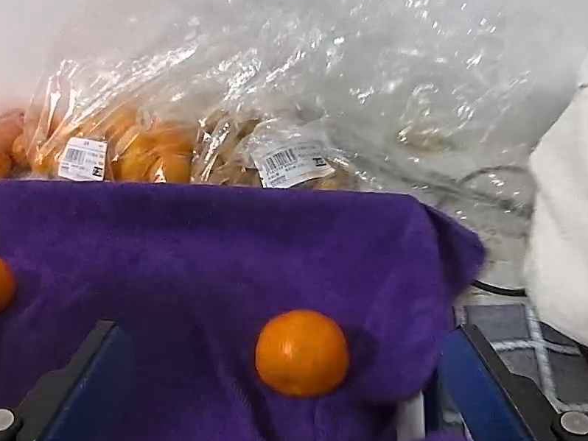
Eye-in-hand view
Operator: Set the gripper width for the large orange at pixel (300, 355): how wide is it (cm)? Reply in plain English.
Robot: Measured across, the large orange at pixel (300, 355) comes to 4.1 centimeters.
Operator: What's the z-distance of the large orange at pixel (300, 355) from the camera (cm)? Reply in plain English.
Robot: The distance from the camera to the large orange at pixel (300, 355) comes out to 18.7 centimeters.
